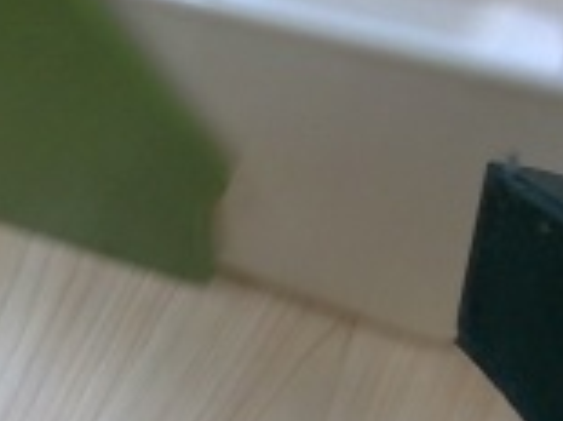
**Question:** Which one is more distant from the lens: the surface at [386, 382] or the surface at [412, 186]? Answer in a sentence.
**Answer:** Between the surface at [412, 186] and the surface at [386, 382], the one that lies farther from the camera is the surface at [386, 382].

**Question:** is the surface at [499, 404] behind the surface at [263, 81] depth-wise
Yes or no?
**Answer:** Yes

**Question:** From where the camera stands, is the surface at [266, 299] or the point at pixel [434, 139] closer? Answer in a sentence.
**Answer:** Between the surface at [266, 299] and the point at pixel [434, 139], the one more in the foreground is the point at pixel [434, 139].

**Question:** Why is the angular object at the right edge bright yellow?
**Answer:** It is not yellow; it is dark, nearly black.

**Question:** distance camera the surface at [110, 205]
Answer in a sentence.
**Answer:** From where the picture was taken, the surface at [110, 205] is about 23cm away.

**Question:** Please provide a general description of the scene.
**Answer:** The photo is a blurry close view of a surface with a light wood-grain pattern, next to a plain beige or greyish surface with a bright band along its top. A green object occupies the left side. A dark, angular object enters the frame at the right edge.

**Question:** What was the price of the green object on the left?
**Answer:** The photo does not show its price.

